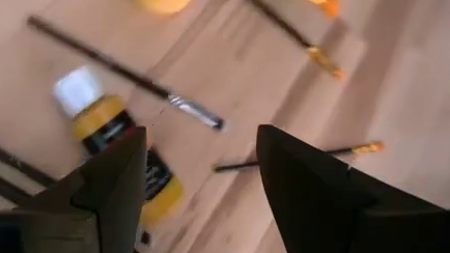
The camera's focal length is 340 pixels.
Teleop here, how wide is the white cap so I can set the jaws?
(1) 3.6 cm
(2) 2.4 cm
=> 2
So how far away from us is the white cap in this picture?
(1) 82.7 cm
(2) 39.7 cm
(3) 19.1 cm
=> 3
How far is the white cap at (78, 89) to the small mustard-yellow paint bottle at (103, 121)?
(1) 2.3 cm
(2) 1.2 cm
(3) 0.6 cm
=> 1
